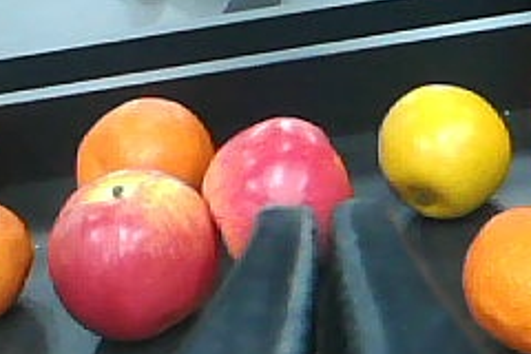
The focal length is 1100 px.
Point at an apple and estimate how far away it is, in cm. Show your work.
Pixel: (133, 251)
Endpoints: (56, 291), (209, 215)
Size in pixels = sqrt((209 - 56)^2 + (291 - 215)^2) = 171 px
Real size: about 9.1 cm
Depth = focal length * real size / size in pixels = 1100 * 9.1 / 171 = 58.5 cm
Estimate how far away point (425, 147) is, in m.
0.666
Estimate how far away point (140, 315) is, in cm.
59.3
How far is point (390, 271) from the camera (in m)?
0.102
